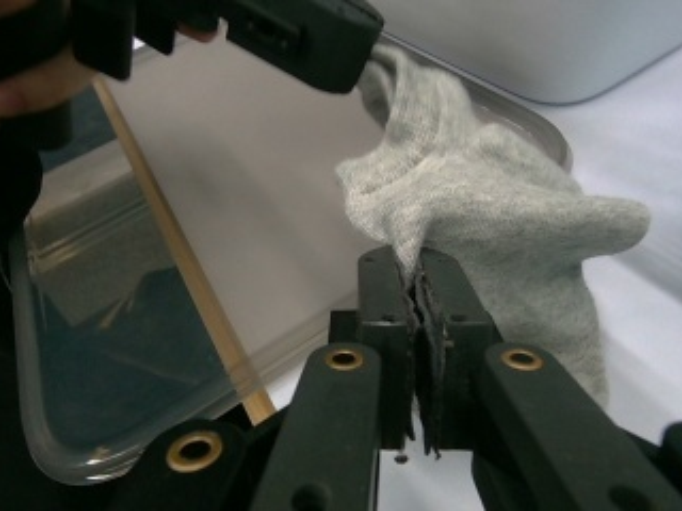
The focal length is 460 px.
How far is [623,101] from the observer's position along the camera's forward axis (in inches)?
8.28

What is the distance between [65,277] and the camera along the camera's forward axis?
0.21m

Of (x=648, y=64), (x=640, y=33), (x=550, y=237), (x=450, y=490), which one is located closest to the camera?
(x=550, y=237)

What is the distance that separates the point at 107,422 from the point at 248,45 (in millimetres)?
131

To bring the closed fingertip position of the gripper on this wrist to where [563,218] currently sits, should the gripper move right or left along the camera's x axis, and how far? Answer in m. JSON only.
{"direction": "right", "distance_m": 0.032}

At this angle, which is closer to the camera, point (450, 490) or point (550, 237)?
point (550, 237)

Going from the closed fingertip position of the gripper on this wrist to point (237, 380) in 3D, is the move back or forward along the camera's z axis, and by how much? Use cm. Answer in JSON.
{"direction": "forward", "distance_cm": 4.8}

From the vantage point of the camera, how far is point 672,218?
0.533 feet

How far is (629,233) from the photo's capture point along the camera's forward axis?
94 millimetres

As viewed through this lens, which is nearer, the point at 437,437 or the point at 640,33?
the point at 437,437

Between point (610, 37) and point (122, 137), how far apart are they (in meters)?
0.27

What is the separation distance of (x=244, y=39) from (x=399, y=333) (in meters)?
0.10

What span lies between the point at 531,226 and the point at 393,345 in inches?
1.67

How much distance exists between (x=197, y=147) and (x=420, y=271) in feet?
0.66

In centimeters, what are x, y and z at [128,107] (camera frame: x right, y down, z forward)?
(-13.9, -9.8, 31.1)

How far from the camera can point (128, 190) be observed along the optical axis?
249 millimetres

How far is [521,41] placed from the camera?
0.20 meters

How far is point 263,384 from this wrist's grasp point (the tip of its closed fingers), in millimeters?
71

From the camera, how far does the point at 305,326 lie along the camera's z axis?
16.7 centimetres

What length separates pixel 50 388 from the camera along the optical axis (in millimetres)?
176

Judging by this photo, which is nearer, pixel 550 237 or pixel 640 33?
pixel 550 237

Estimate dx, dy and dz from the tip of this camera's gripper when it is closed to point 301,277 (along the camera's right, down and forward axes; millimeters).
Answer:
(-29, 2, 71)

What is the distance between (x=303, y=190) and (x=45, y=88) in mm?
104

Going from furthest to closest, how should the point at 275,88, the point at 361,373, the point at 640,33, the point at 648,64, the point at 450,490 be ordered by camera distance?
1. the point at 275,88
2. the point at 648,64
3. the point at 640,33
4. the point at 450,490
5. the point at 361,373

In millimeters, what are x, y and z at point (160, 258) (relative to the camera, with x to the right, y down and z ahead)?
(-79, 1, 209)

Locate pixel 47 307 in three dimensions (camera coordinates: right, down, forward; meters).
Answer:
(-0.126, 0.022, 0.204)

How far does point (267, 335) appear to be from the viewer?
6.64 inches
